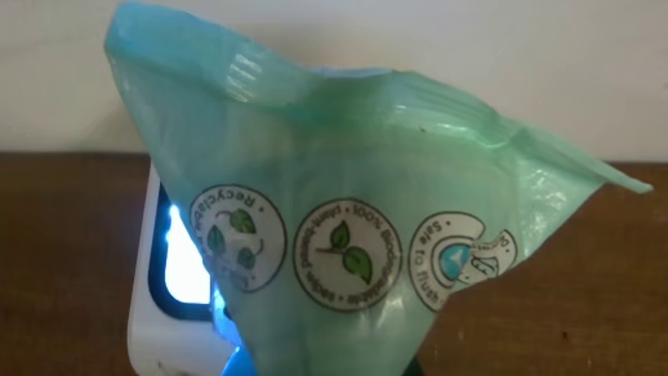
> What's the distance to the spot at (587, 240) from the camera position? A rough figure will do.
21 cm
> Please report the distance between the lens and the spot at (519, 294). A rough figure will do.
20 cm
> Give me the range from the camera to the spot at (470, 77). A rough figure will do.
19 cm
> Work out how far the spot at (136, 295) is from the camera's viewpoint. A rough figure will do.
15 cm
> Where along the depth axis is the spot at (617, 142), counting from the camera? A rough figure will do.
21 cm
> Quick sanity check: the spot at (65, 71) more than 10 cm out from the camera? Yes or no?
Yes
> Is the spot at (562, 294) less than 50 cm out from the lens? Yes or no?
Yes
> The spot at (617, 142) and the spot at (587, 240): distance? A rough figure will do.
5 cm
